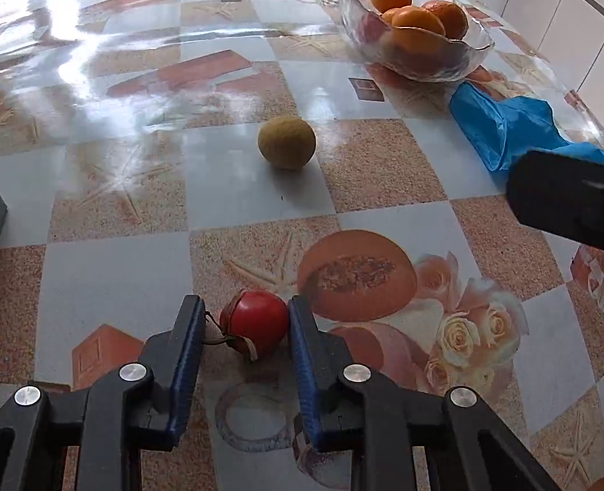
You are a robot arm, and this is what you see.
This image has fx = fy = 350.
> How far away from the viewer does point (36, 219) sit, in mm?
129mm
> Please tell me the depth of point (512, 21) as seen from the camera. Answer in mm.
1230mm
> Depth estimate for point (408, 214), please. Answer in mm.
167mm
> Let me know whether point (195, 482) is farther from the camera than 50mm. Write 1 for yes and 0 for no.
1
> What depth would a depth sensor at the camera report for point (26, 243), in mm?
123mm
